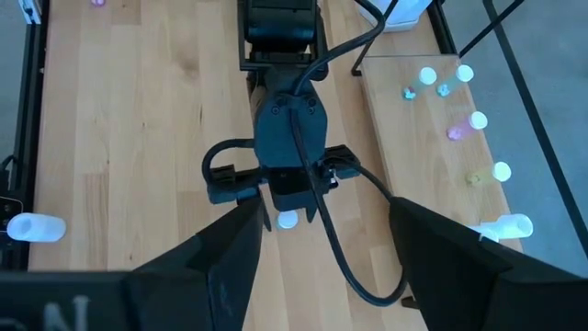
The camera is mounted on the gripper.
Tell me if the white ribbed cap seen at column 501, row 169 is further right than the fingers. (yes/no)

Yes.

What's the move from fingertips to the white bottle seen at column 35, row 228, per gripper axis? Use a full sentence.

The arm brings its fingertips to the white bottle seen at column 35, row 228 by translating the gripper 12.6in to the left, 5.7in down and 8.1in forward.

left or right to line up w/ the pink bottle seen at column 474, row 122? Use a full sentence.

The pink bottle seen at column 474, row 122 lies to the gripper's right.

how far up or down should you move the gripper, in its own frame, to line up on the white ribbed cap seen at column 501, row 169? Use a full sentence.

The gripper's vertical error to the white ribbed cap seen at column 501, row 169, expressed in its own frame, is 4.1in down.

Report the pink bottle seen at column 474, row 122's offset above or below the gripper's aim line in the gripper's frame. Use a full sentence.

The gripper's vertical error to the pink bottle seen at column 474, row 122, expressed in its own frame, is 1.8in down.

